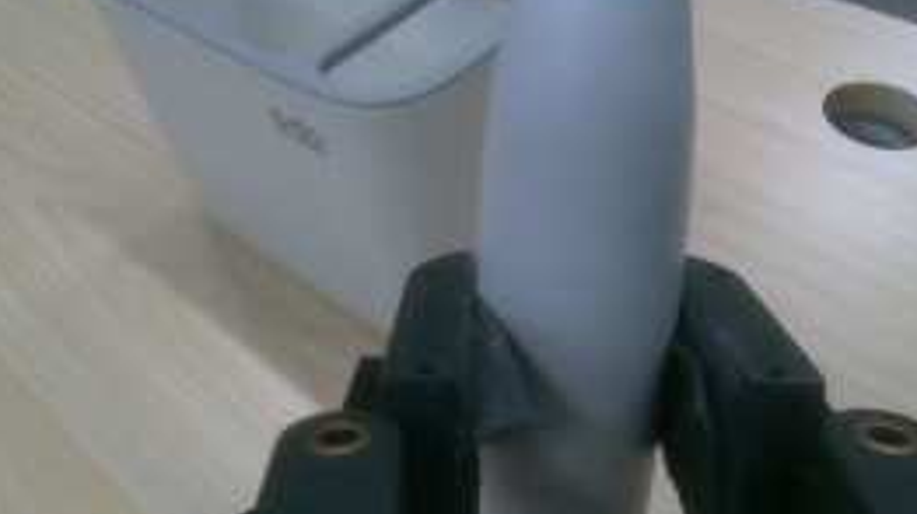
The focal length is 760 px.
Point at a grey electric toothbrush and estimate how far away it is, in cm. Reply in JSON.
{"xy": [582, 173], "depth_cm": 7.9}
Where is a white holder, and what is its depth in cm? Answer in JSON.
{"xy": [281, 68], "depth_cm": 19.7}
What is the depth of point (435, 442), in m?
0.073
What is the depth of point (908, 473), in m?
0.064
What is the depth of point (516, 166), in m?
0.082
